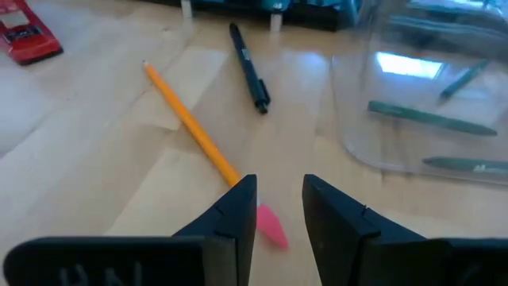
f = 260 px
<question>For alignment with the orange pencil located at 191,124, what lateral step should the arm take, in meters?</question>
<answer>0.056m left</answer>
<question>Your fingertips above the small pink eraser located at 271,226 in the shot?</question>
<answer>yes</answer>
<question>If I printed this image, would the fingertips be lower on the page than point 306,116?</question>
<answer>yes</answer>
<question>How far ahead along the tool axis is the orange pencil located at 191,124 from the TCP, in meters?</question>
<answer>~0.080m</answer>
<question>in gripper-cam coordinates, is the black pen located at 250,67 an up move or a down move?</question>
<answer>up</answer>
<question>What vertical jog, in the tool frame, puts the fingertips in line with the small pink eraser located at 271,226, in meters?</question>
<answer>0.032m down</answer>
